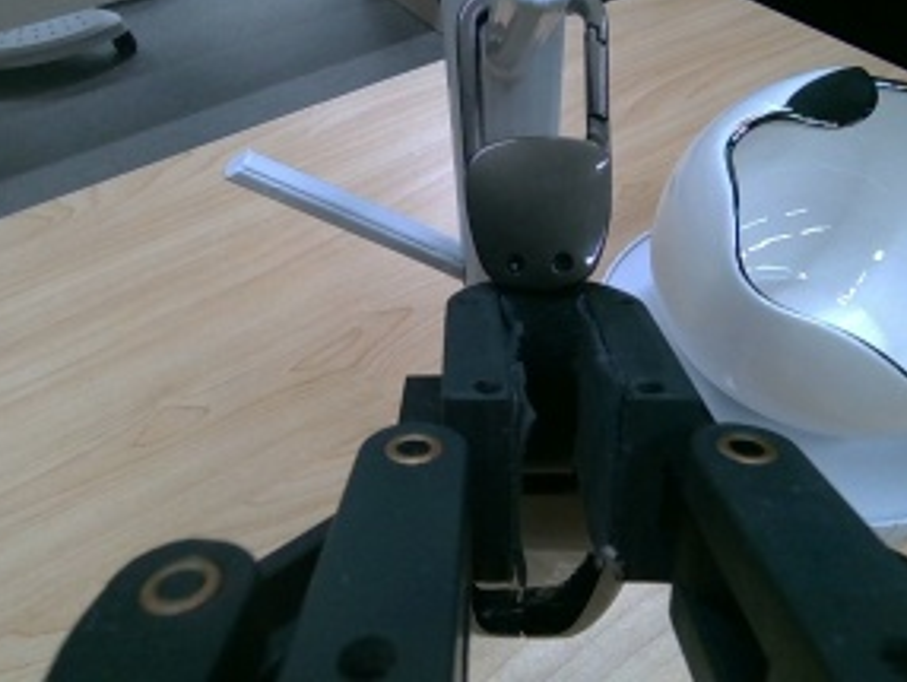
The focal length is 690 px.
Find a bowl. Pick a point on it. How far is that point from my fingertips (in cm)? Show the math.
Where the fingertips would meet: pixel (532, 341), depth ≈ 11.2 cm
Bowl: pixel (857, 236), depth ≈ 28.5 cm
Forward = object depth − fingertip depth = 28.5 − 11.2 = 17.3 cm
Right of the fingertips ≈ 15.3 cm
Down from the fingertips ≈ -3.3 cm
Total distance = √(forward² + right² + down²) = √(17.3² + 15.3² + (-3.3)²) = 23.3 cm
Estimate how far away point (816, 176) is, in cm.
27.9
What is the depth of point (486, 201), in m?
0.111
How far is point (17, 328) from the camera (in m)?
0.321
